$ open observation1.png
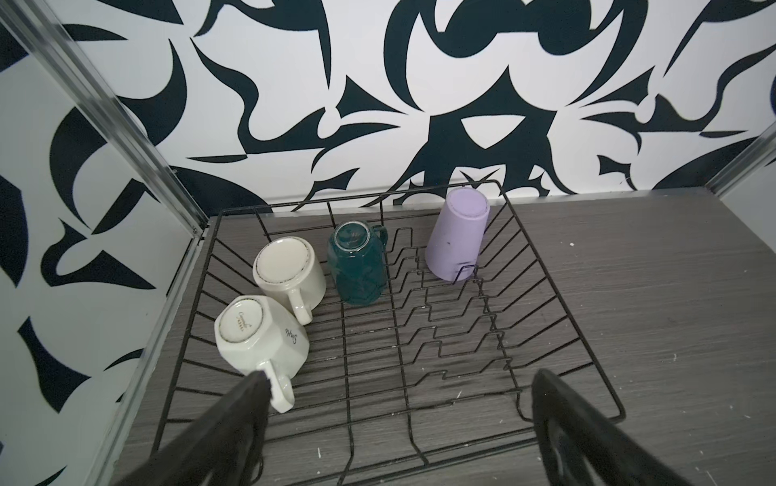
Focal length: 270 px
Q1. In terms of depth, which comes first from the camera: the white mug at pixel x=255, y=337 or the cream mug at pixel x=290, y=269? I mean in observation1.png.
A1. the white mug

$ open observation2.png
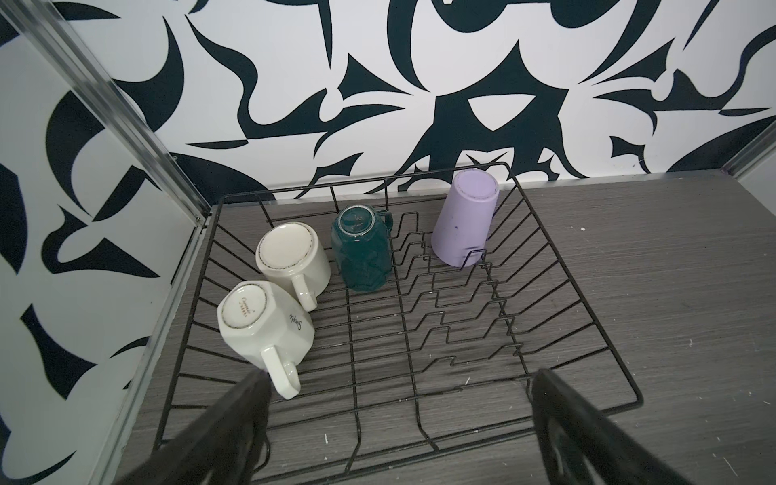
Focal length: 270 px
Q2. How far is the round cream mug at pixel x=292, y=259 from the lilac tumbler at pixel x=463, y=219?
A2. 9 in

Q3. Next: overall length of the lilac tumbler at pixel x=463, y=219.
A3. 6 in

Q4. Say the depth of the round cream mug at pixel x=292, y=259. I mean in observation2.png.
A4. 13 in

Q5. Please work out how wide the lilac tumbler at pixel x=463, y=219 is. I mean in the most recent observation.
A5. 3 in

